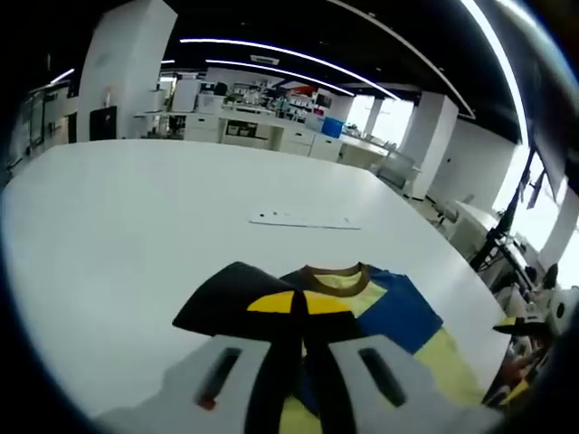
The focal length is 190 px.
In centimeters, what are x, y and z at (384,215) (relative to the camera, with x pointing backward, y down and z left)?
(-62.0, 1.0, -30.8)

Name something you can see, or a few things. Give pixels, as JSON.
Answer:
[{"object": "white table", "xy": [118, 226]}]

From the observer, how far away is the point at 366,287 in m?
0.31

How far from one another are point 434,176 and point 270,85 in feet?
18.38

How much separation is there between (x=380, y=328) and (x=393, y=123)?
5.59 metres

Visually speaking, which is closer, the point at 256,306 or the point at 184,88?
the point at 256,306

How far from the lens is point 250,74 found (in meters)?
4.85

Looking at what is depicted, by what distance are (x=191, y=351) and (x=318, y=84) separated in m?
6.92

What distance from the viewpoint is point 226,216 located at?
392 mm

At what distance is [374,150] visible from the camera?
2.70 meters

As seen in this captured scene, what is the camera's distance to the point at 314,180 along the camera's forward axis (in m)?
0.72

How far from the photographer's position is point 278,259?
1.074 ft

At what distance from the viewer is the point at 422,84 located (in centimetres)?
297.8

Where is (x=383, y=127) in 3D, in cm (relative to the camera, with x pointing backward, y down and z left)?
(-477.7, -251.1, -251.4)

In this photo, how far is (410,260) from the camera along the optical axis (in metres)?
0.42

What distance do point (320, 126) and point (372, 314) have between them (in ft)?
8.79

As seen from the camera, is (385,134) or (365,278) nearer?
(365,278)

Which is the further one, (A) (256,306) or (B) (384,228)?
(B) (384,228)
